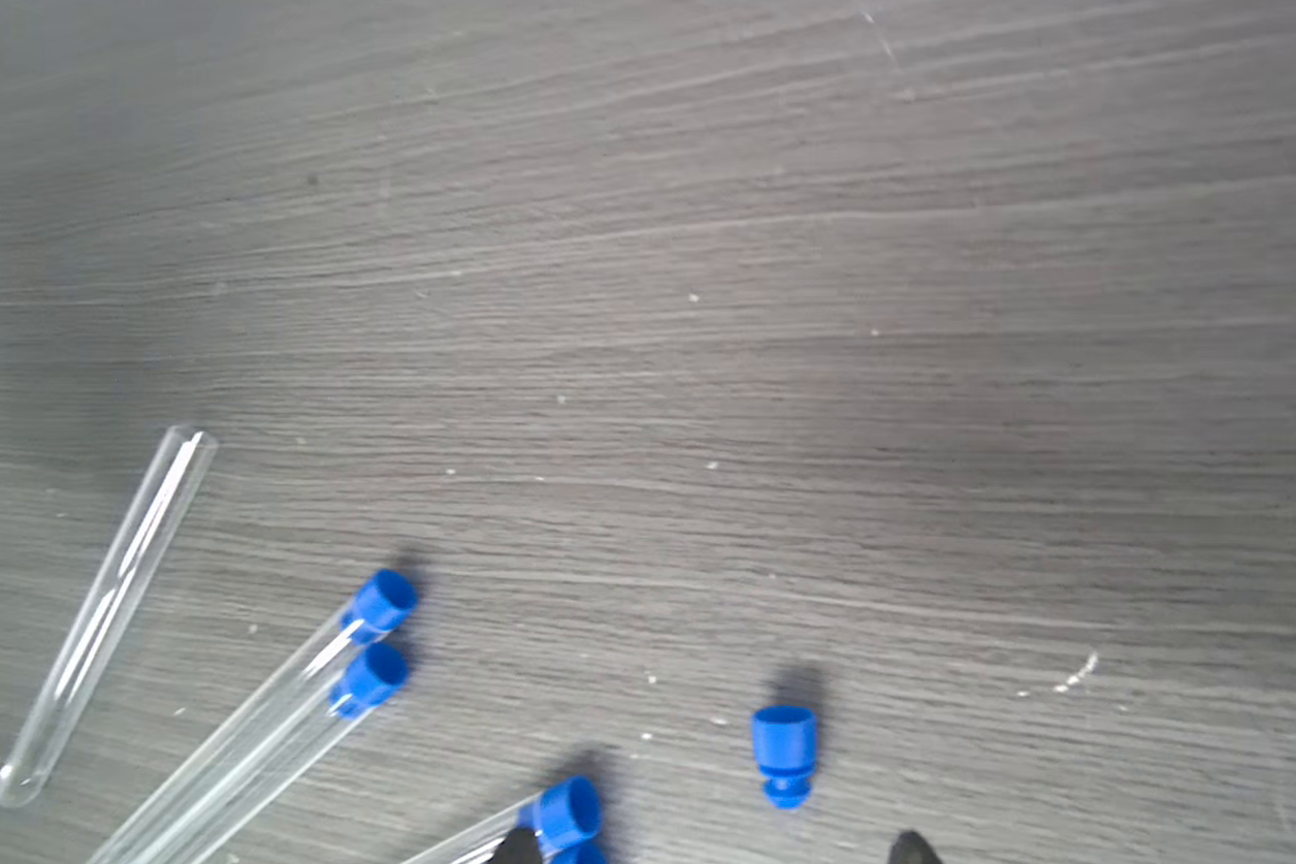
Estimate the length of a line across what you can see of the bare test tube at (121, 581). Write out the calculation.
Real size ≈ 15.9 cm
Endpoints: (10, 807), (196, 430)
Size in pixels = √((196 − 10)² + (807 − 430)²) = 420 px
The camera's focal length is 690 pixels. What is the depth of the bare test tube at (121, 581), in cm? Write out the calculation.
Depth = focal length × real size ÷ size in pixels = 690 × 15.9 ÷ 420 = 26.1 cm
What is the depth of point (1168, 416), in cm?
16.5
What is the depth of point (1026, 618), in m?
0.168
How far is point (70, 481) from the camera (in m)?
0.298
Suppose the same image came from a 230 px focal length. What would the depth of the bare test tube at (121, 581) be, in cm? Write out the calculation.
Depth = focal length × real size ÷ size in pixels = 230 × 15.9 ÷ 420 = 8.7 cm
